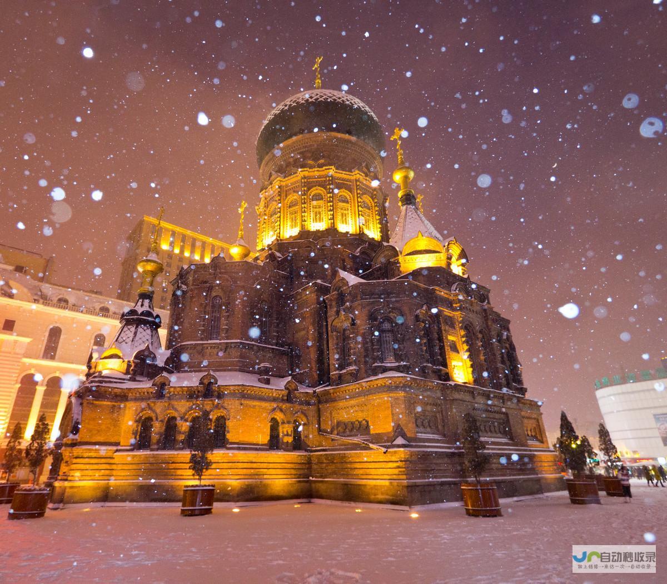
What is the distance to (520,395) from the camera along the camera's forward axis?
25.5 meters

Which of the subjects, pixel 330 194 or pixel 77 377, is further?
pixel 77 377

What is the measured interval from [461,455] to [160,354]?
704 inches

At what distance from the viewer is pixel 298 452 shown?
21250 millimetres

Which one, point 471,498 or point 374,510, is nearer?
point 471,498

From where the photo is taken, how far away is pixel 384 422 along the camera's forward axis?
742 inches

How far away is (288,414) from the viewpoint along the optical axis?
21.9m

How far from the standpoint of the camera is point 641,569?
6.29 meters

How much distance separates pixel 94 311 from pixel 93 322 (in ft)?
9.04

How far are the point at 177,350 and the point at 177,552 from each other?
57.0 feet

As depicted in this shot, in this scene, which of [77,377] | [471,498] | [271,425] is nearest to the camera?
[471,498]

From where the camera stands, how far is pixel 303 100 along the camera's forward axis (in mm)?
32438

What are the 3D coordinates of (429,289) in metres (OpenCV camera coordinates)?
(5.39, -0.16, 22.81)

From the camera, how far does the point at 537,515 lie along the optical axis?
42.5ft

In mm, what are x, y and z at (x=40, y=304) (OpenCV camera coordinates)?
(-27588, 1205, 38250)

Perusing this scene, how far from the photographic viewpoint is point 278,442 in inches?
840

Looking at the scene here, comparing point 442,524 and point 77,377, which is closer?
point 442,524

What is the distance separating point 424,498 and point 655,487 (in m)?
18.2

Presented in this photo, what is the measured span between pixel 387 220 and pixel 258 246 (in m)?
10.8

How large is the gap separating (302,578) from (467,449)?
37.4 ft

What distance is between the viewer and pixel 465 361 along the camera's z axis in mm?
22906

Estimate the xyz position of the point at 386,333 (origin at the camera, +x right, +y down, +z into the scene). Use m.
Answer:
(2.80, 2.23, 21.66)

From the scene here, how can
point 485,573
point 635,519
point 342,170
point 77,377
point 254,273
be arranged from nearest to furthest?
point 485,573
point 635,519
point 254,273
point 342,170
point 77,377
